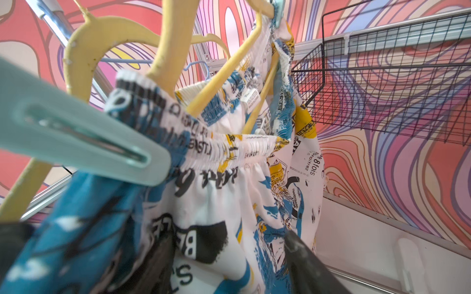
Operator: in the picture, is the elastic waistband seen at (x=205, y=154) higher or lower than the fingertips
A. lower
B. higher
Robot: B
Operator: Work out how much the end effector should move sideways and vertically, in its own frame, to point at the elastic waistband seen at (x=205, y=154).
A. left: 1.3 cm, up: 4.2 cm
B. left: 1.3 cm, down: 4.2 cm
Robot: A
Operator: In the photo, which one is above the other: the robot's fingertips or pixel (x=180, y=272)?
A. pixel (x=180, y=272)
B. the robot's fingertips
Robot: B
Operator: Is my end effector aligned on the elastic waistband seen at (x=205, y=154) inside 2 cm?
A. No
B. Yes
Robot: A
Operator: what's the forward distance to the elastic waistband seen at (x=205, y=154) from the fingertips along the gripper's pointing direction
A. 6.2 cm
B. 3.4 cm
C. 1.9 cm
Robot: C
